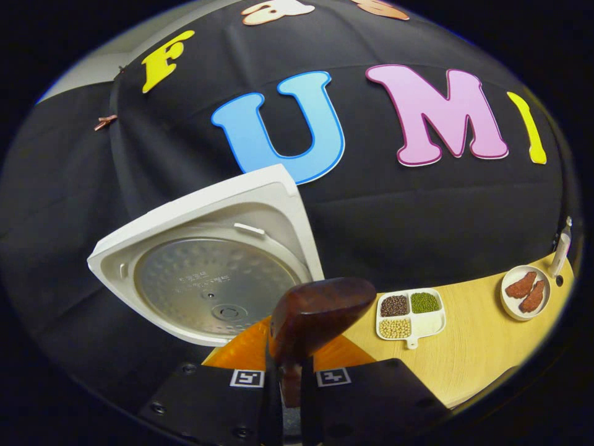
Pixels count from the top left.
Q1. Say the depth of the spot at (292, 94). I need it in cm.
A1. 35.8

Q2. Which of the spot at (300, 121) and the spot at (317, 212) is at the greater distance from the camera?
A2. spot at (317, 212)

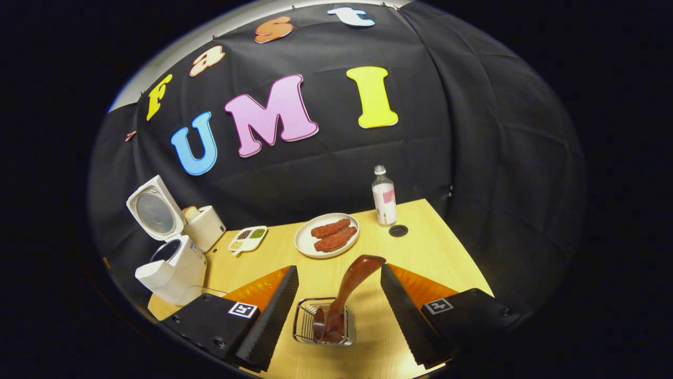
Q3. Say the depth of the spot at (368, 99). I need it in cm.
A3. 53.7

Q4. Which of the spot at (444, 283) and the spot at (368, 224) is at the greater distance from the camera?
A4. spot at (368, 224)

